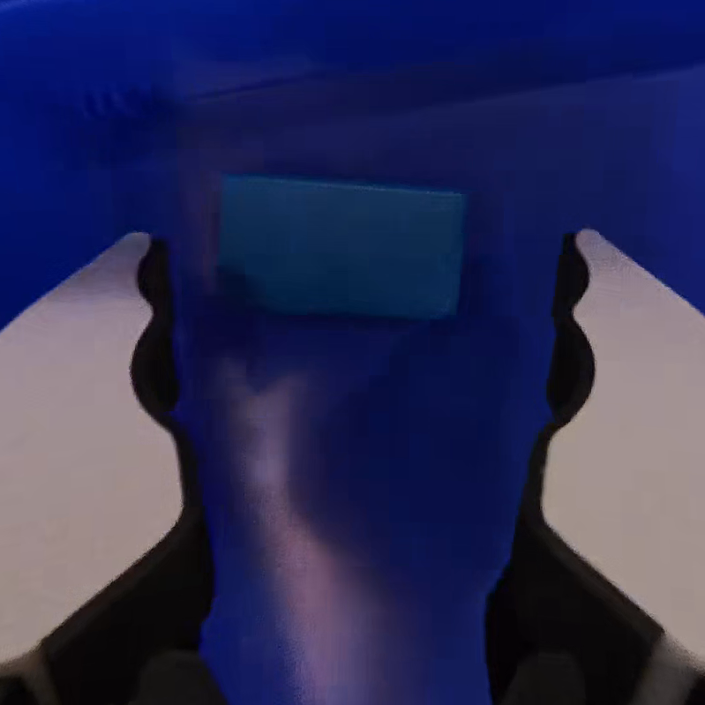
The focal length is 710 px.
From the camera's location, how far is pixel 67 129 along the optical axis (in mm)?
154

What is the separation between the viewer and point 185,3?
99 millimetres

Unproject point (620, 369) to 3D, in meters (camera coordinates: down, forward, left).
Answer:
(0.001, 0.091, -0.035)

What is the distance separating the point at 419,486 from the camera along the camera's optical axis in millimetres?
185

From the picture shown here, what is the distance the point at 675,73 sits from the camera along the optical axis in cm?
15.1

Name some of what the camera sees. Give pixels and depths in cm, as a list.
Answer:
- small teal block [342, 251]: 14.9 cm

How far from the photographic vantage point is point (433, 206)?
145 mm

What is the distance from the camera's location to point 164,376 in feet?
0.335

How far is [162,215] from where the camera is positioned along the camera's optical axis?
0.171m

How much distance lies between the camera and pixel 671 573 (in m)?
0.069
